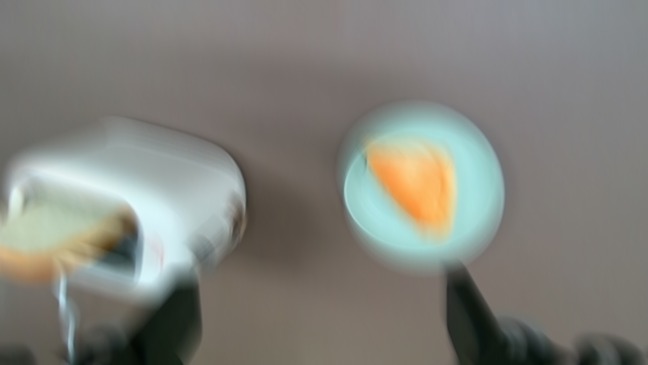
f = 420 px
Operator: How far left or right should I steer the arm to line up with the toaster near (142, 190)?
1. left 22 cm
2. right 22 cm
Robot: 1
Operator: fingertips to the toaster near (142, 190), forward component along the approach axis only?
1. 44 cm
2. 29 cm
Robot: 2
